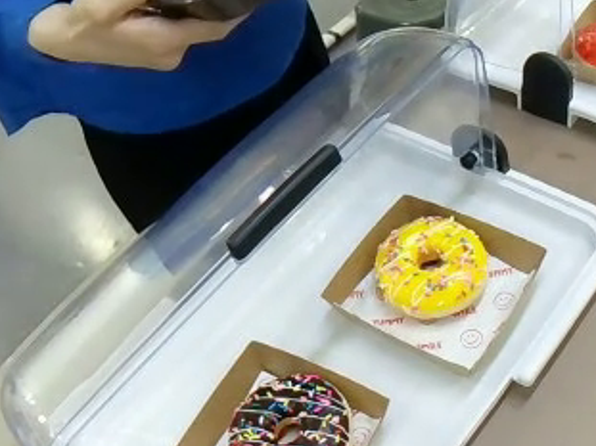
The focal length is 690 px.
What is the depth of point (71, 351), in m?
0.387
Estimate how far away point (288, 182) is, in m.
0.409
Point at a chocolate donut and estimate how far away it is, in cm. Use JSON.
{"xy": [288, 439], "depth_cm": 49.2}
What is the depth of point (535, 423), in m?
0.506
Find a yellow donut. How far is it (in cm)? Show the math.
Position in the image: (434, 259)
Edge pixels: (380, 284), (486, 249)
Span in pixels = √((486 - 380)² + (284 - 249)²) = 112 px
Actual span ≈ 9.1 cm
Depth = focal length · actual span / span in pixels = 690 · 9.1 / 112 = 56.1 cm
